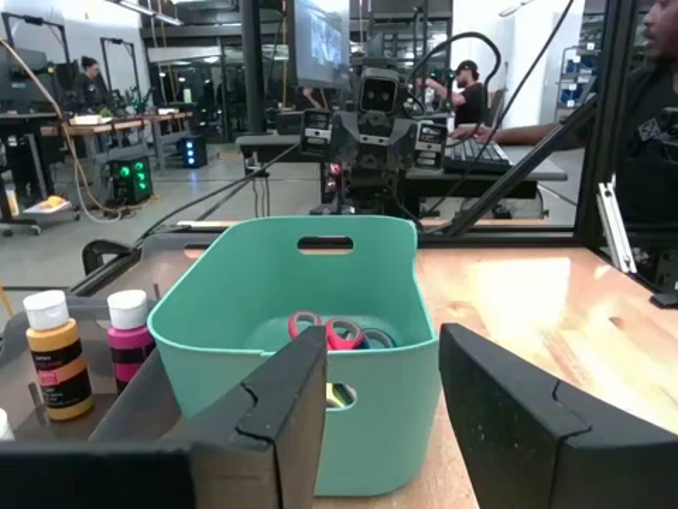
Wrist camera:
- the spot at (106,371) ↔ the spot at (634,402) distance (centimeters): 44.1
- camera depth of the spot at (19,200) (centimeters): 412.7
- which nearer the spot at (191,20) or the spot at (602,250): spot at (602,250)
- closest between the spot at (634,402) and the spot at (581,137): spot at (634,402)
